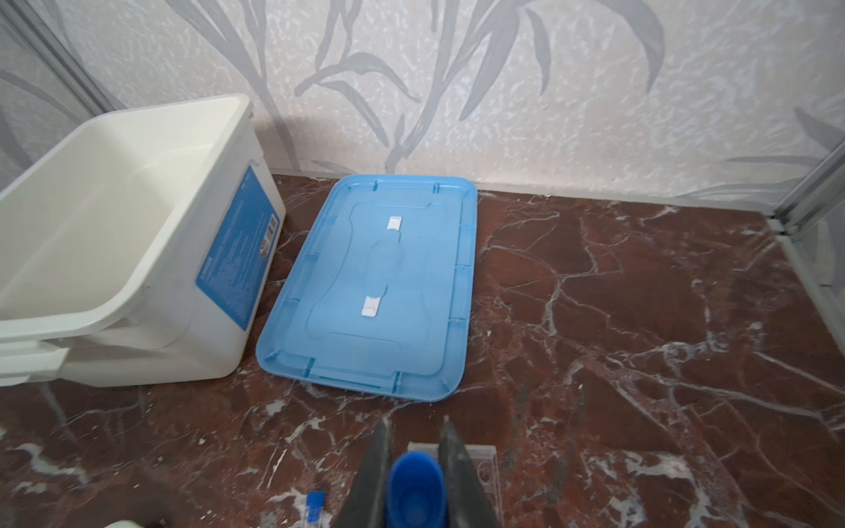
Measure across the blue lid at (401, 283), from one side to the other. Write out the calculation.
Actual size ~ 25.0 cm
Edge pixels: (292, 269), (471, 293)
Size in the image = sqrt((471 - 292)**2 + (293 - 269)**2) = 181 px
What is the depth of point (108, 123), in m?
0.405
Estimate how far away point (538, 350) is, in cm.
33.1
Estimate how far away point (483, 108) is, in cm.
44.3
